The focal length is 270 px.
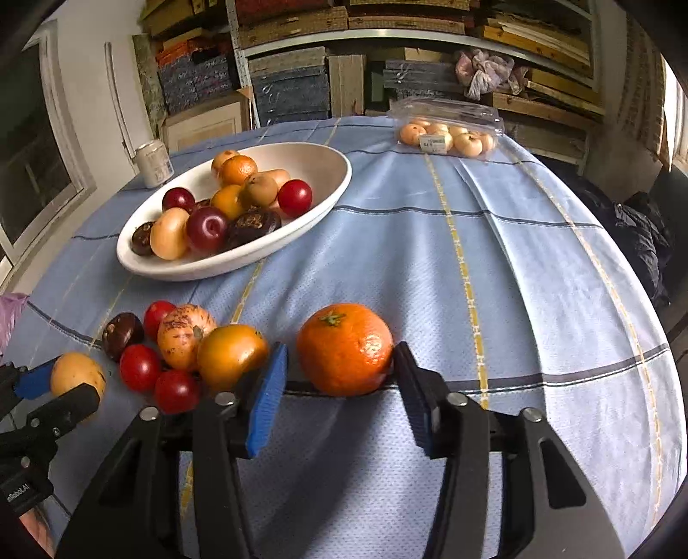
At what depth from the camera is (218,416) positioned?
67mm

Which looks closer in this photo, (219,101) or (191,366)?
(191,366)

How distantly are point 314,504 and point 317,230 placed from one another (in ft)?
0.637

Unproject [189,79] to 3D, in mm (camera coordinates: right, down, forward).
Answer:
(-870, -1180, 998)

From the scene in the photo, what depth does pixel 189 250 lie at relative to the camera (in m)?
0.204

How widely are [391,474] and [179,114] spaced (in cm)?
169.7

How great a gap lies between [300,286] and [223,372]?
0.084 m

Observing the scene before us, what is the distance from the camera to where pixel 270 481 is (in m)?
0.097

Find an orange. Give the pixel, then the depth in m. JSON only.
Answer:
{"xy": [345, 349], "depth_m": 0.107}

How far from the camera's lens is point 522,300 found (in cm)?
15.1

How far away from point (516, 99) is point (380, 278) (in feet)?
4.059

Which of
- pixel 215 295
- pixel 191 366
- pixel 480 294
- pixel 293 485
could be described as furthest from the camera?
pixel 215 295

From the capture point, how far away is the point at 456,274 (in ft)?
0.573

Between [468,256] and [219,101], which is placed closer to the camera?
[468,256]

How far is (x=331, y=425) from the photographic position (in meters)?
0.116

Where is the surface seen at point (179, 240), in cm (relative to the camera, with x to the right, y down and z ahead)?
(-13.3, -3.5, 18.9)

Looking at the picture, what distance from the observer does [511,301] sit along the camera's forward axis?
15.2 cm

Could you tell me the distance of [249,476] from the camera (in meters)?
0.099
